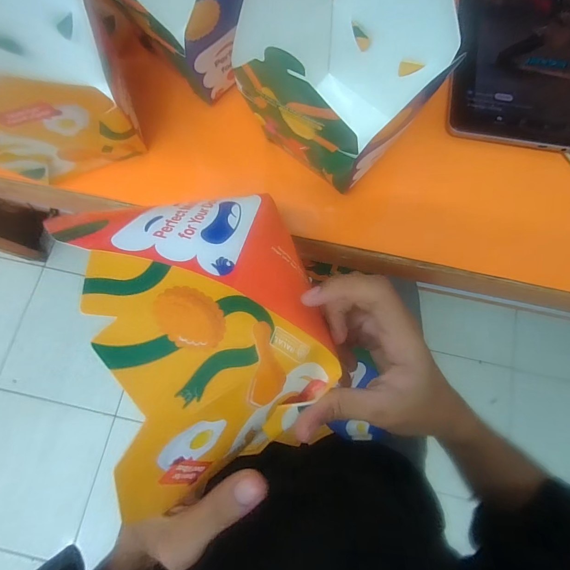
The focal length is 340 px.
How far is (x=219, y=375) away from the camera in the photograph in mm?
159

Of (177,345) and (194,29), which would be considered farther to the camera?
(194,29)

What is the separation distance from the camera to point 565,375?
1.04 meters

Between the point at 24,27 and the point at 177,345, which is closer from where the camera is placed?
the point at 177,345

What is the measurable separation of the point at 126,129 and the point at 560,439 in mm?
1413

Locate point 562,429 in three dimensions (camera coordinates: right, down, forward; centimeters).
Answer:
(87.8, 45.4, 104.9)

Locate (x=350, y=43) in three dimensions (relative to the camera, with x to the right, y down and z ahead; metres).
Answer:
(0.052, -0.195, 0.258)

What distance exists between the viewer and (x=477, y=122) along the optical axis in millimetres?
282

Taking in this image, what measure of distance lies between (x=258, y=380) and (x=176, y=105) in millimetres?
262

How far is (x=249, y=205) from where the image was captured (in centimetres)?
21.4

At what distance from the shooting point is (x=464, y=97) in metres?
0.28

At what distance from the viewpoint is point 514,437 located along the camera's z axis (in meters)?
1.07

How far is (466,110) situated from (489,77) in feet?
0.13

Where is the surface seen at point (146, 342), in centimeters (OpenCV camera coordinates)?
(-5.6, 2.3, 14.2)

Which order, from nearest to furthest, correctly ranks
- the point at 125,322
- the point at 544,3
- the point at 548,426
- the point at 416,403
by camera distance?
the point at 125,322
the point at 416,403
the point at 544,3
the point at 548,426

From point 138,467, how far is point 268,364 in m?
0.07

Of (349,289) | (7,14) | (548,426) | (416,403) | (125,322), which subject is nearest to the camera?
(125,322)

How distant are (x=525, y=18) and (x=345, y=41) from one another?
0.634ft

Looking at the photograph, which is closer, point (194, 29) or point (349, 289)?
point (349, 289)

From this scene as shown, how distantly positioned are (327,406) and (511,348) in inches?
45.74

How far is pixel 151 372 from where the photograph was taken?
5.55 inches

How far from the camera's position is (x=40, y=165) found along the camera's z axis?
26.9 cm

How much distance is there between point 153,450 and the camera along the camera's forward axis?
148mm
